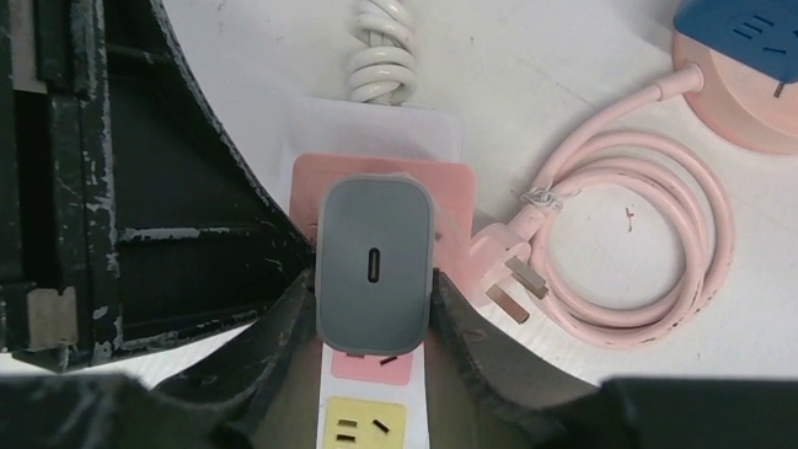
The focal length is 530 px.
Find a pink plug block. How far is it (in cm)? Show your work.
Location: (358, 370)
Endpoints: (332, 368), (411, 369)
Span in pixels = sqrt((411 - 332)**2 + (369 - 368)**2) = 79 px
Actual span ~ 3.2 cm
Depth = focal length * actual span / span in pixels = 530 * 3.2 / 79 = 21.5 cm
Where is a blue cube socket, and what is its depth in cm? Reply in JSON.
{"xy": [790, 5], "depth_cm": 18.0}
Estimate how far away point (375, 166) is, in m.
0.16
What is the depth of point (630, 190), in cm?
24.8
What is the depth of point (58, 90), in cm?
8.8
